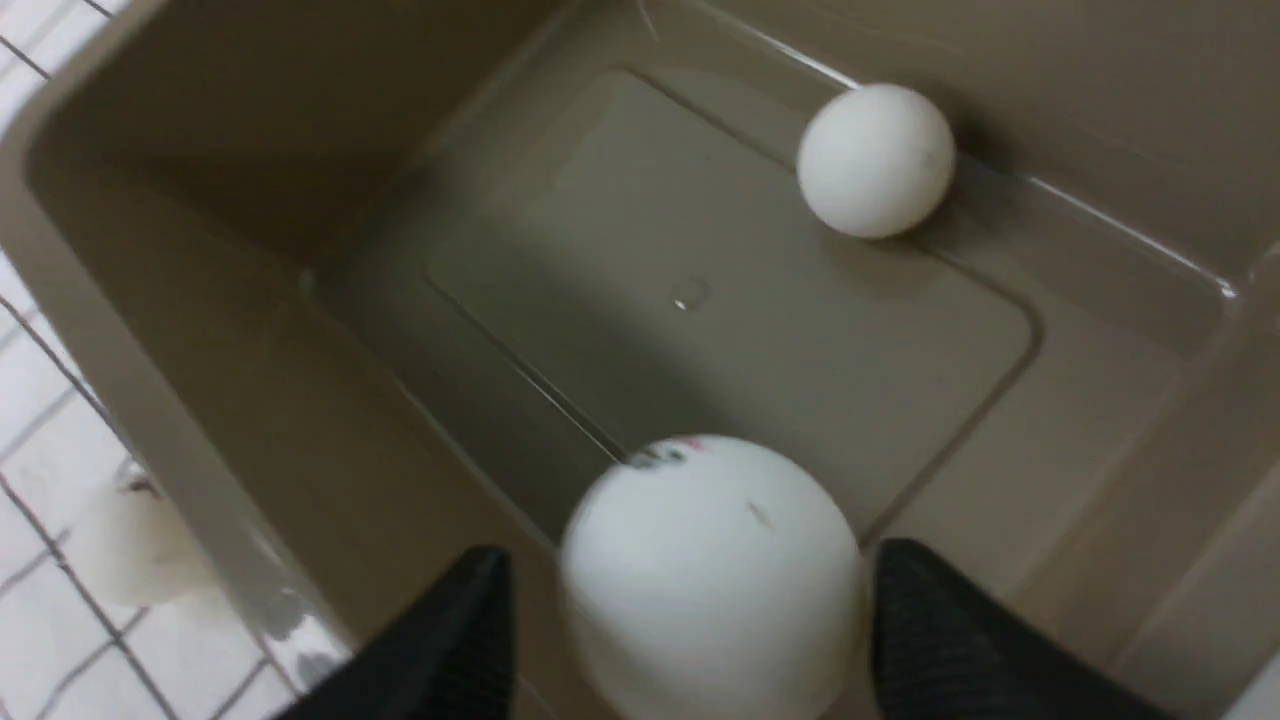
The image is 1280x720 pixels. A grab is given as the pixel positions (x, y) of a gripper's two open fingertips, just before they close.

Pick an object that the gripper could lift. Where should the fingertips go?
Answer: [[781, 139], [1015, 226]]

